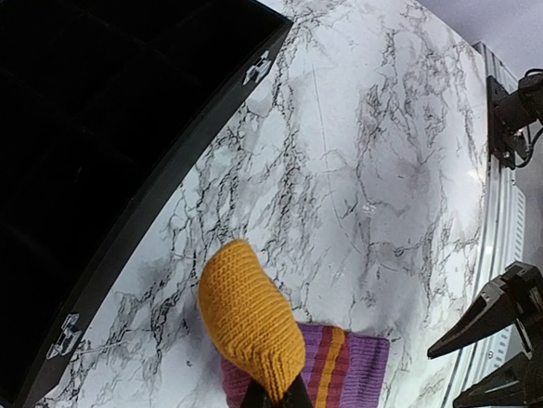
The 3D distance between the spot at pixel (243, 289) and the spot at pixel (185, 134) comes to 12.3 cm.
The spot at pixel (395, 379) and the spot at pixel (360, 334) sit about 7.1 cm from each other.
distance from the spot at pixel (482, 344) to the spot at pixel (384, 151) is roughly 28.1 cm
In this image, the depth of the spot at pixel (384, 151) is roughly 32.9 cm.
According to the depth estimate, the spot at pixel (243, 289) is 9.3 cm from the camera.
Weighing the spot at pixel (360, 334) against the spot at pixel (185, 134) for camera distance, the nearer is the spot at pixel (185, 134).
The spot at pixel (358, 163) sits 31.4 cm from the camera.
